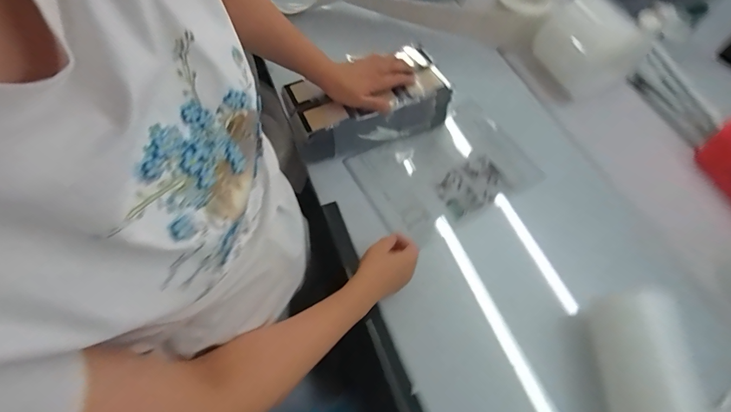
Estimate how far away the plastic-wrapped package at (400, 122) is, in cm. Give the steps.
Opposite edges: (292, 131), (448, 80)
Real size ≈ 31.0 cm
Apparent size = √((448 − 292)² + (131 − 80)²) = 164 px
Focal length ≈ 370 px
Depth = focal length × real size / apparent size = 370 × 31.0 / 164 = 69.9 cm
